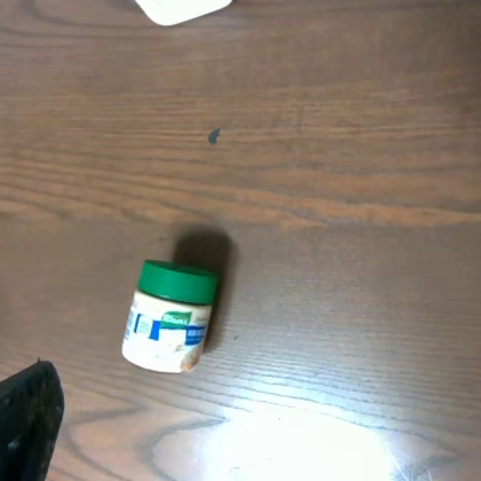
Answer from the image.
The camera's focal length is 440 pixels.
Range to the green-lidded jar?
about 13.8 inches

Relative to my gripper, is the green-lidded jar on the left or the right?
left

